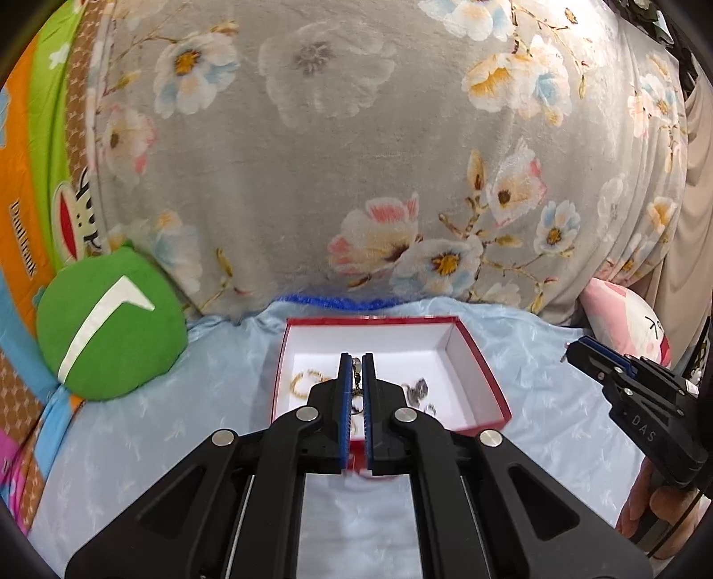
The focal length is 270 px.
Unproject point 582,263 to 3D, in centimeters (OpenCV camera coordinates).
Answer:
(62.5, -7.0, 56.5)

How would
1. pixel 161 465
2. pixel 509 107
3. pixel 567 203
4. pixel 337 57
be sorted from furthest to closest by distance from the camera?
pixel 567 203
pixel 509 107
pixel 337 57
pixel 161 465

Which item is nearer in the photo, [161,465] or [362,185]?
[161,465]

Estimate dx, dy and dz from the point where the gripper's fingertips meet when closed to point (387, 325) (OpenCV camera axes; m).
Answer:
(0.058, 0.033, 0.375)

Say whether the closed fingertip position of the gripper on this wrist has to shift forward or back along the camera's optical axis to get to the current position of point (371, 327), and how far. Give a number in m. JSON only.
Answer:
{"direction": "forward", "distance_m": 0.374}

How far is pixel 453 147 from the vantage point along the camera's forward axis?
426 mm

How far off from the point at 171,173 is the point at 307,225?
28.4cm

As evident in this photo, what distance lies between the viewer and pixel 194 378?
0.425 metres

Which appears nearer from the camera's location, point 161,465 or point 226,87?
point 161,465

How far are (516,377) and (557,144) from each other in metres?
0.521

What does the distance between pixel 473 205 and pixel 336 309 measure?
1.193ft

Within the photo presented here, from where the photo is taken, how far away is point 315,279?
584 mm

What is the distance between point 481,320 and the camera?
62.5cm

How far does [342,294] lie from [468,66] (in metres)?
0.543

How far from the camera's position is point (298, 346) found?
1.684 feet

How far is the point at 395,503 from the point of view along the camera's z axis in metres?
0.278

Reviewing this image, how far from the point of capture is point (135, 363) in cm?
38.0

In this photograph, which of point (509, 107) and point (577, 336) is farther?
point (577, 336)

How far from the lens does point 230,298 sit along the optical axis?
56.9 centimetres

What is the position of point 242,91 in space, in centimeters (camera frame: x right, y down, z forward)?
(-18.4, -31.9, 32.8)

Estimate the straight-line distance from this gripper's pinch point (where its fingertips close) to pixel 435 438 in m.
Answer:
0.068

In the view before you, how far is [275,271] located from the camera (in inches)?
21.83

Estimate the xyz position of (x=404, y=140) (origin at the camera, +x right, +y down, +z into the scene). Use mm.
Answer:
(81, -253, 413)

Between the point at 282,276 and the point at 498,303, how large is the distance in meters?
0.562

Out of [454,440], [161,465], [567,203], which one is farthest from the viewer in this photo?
[567,203]

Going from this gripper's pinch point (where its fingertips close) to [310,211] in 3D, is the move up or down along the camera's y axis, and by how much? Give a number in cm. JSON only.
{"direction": "up", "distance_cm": 17.6}

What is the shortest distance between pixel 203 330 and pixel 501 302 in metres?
0.768
